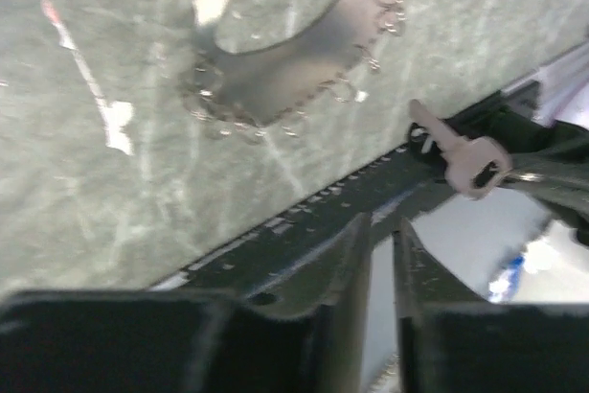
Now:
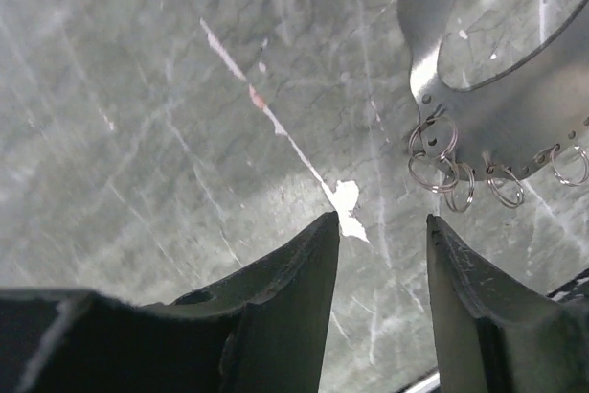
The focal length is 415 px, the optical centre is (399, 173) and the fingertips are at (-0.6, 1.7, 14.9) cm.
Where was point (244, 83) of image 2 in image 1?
out of view
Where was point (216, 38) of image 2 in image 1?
out of view
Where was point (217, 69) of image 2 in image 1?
out of view
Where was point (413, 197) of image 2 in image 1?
[178, 126]
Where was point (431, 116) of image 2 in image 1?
[202, 66]
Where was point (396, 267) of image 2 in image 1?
[152, 182]
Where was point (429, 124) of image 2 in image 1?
[200, 71]
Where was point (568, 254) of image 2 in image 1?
[286, 189]
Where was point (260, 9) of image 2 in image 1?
out of view
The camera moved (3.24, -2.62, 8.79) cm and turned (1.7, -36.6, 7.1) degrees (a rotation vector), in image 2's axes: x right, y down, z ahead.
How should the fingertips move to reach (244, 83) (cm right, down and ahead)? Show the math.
Match in image 1: out of view, so can't triangulate
Depth ≈ 15.7 cm
Right of the camera = (x − centre x) × depth / focal length = (244 − 399) × 15.7 / 415 = -5.9 cm
Down from the camera = (y − centre y) × depth / focal length = (83 − 173) × 15.7 / 415 = -3.4 cm
Offset = (right, down, depth) − fingertips = (-5.9, -3.4, 15.7) − (-0.6, 1.7, 14.9) = (-5.3, -5.1, 0.8) cm
Between the fingers? no
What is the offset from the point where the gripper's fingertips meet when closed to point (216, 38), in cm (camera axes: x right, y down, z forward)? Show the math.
Match in image 1: out of view, so can't triangulate
Depth ≈ 14.8 cm
Right of the camera = (x − centre x) × depth / focal length = (216 − 399) × 14.8 / 415 = -6.5 cm
Down from the camera = (y − centre y) × depth / focal length = (38 − 173) × 14.8 / 415 = -4.8 cm
Offset = (right, down, depth) − fingertips = (-6.5, -4.8, 14.8) − (-0.6, 1.7, 14.9) = (-5.9, -6.5, -0.1) cm
Between the fingers? no
